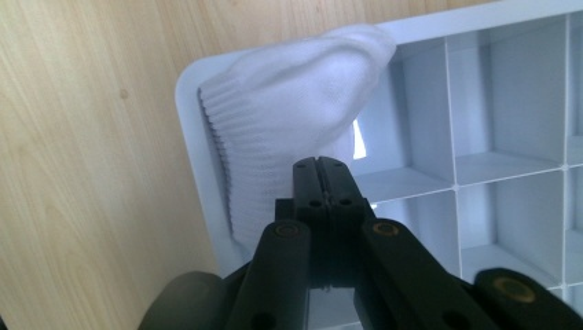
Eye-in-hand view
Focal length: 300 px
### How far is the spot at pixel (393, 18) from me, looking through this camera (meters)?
0.194 metres.

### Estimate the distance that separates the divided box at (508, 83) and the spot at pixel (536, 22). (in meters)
Estimated: 0.058 metres.

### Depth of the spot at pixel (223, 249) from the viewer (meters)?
Depth: 0.135 metres.

